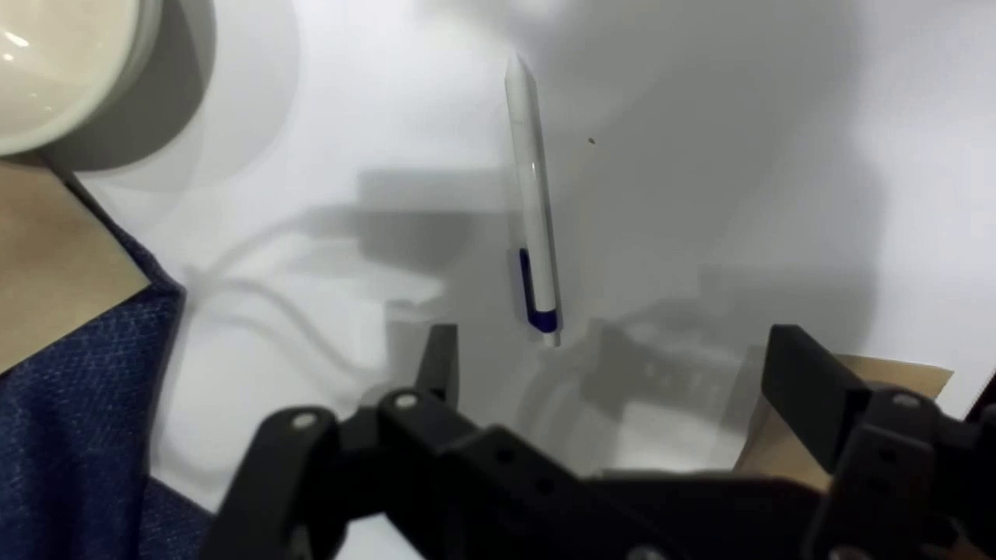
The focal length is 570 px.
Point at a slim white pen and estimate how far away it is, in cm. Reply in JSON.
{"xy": [533, 194], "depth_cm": 27.6}
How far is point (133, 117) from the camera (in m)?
0.253
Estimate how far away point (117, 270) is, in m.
0.263
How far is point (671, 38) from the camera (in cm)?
25.9
